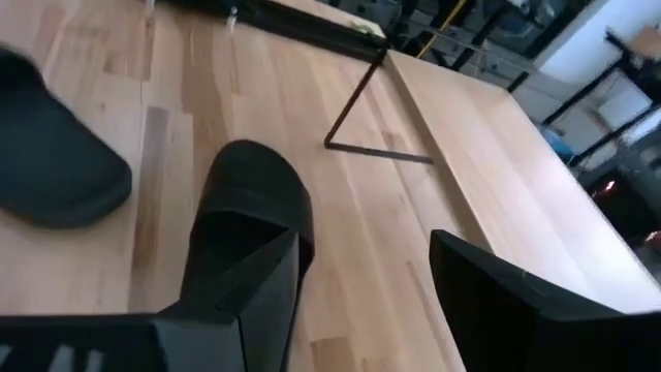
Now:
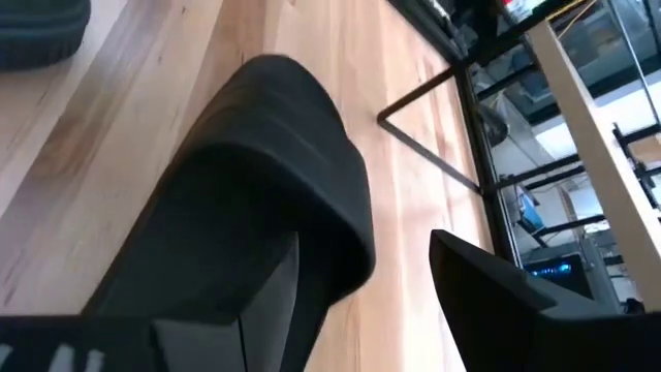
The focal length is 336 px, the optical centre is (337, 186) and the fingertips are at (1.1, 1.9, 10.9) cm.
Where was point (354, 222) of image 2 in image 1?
[305, 236]
